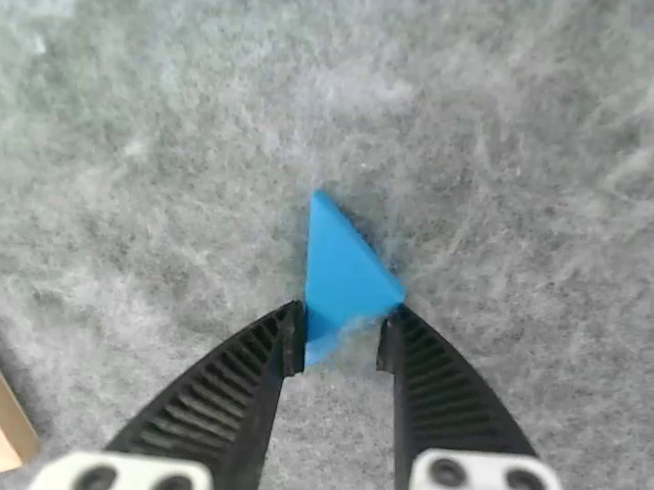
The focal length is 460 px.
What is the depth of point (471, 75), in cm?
10.7
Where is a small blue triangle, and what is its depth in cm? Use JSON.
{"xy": [342, 271], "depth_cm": 11.1}
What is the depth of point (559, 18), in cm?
10.4
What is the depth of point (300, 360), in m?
0.118
